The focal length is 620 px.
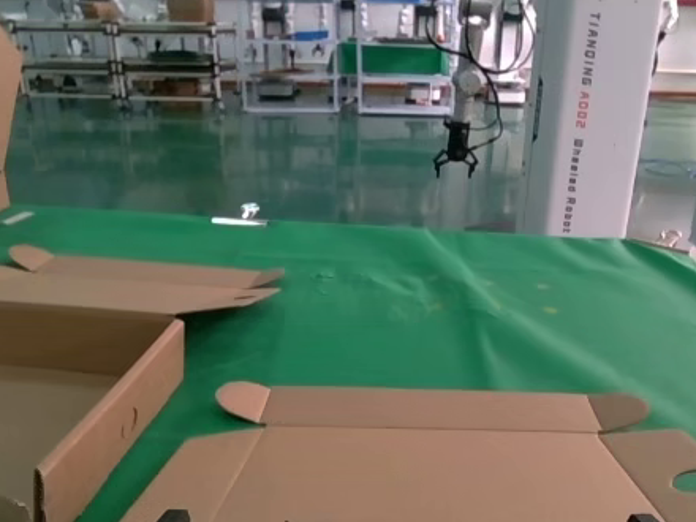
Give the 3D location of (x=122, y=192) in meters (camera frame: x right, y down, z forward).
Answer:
(-1.315, -0.402, 3.727)

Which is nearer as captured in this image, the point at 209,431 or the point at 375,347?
the point at 209,431

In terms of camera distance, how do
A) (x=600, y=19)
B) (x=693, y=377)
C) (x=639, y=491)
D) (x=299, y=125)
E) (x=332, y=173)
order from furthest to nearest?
(x=299, y=125), (x=332, y=173), (x=600, y=19), (x=693, y=377), (x=639, y=491)

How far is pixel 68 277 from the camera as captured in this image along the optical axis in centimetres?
67.0

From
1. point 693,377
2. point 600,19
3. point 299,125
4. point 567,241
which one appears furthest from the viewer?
point 299,125

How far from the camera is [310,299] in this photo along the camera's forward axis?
2.095 ft

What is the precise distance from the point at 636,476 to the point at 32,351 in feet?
1.501

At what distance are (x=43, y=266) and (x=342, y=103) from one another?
5320mm

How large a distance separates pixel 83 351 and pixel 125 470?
5.57 inches

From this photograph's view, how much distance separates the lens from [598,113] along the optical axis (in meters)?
1.566

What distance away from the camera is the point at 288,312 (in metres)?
0.612

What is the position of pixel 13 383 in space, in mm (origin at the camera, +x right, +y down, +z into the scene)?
(-261, 96, 497)

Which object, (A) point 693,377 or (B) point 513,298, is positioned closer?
(A) point 693,377

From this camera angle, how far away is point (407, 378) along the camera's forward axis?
1.629 ft

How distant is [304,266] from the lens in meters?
0.720

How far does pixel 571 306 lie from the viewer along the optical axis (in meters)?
0.619

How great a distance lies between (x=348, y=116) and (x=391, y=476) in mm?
5462

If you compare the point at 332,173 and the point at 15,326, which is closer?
the point at 15,326

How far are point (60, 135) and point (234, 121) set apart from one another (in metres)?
1.373

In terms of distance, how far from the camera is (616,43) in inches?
60.22

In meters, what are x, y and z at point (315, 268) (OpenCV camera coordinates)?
(-0.036, 0.008, 0.715)

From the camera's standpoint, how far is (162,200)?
3.560 m

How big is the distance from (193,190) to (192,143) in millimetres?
1181
